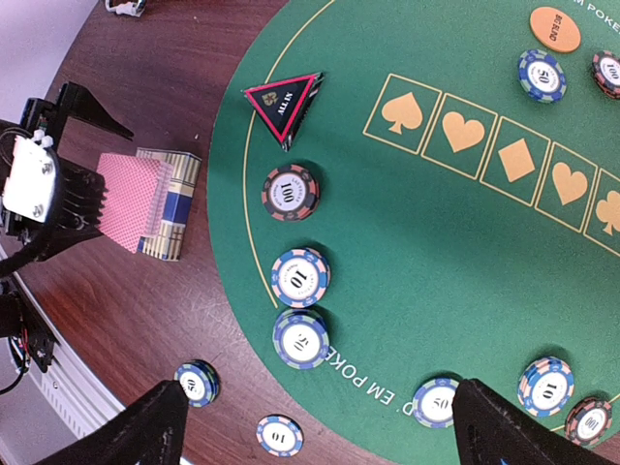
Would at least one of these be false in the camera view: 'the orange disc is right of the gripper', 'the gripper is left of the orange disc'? no
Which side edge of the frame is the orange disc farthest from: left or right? left
